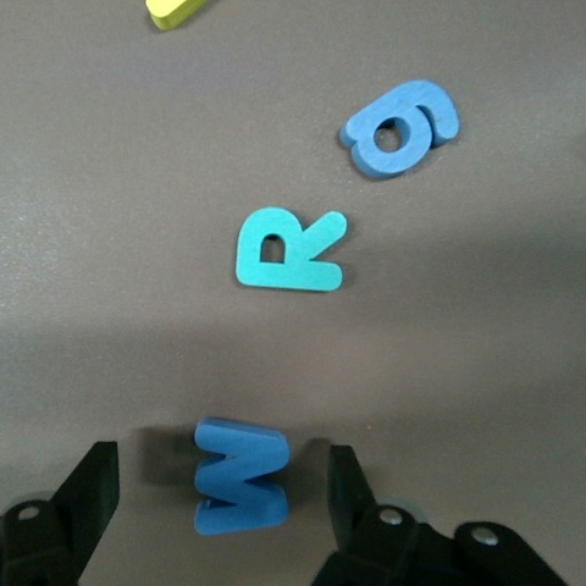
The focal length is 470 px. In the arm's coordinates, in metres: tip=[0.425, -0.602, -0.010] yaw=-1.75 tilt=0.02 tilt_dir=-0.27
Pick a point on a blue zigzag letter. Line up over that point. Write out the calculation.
Blue zigzag letter: at (244, 501)
Going straight down, the gripper lands at: (223, 477)
Gap right in the image ≈ 0.008 m
Gap up in the image ≈ -0.004 m
Image right, in the arm's axes = (cos(yaw), sin(yaw)) = (cos(-1.75), sin(-1.75)) = (-0.178, -0.984)
Image up, in the arm's axes = (-sin(yaw), cos(yaw)) = (0.984, -0.178)
Move = gap right × image right + gap up × image up = 0.008 × (-0.178, -0.984) + (-0.004) × (0.984, -0.178) = (-0.005, -0.007) m
Goal = tip + move = (0.425, -0.602) + (-0.005, -0.007) = (0.420, -0.609) m
Length of the move = √((-0.005)² + (-0.007)²) = 0.009 m
Already lined up (within 0.02 m)? 0.009 < 0.02, so yes
